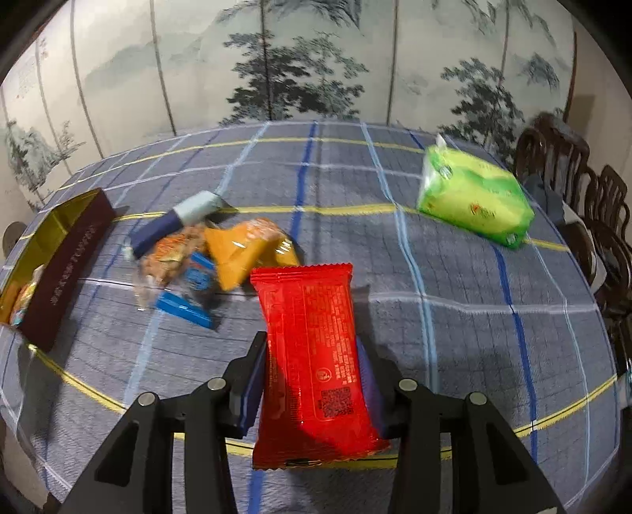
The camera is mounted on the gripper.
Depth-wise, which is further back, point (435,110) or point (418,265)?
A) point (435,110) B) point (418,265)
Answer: A) point (435,110)
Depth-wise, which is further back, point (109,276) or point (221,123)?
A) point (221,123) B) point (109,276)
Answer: A) point (221,123)
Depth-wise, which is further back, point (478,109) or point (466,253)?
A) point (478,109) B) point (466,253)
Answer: A) point (478,109)
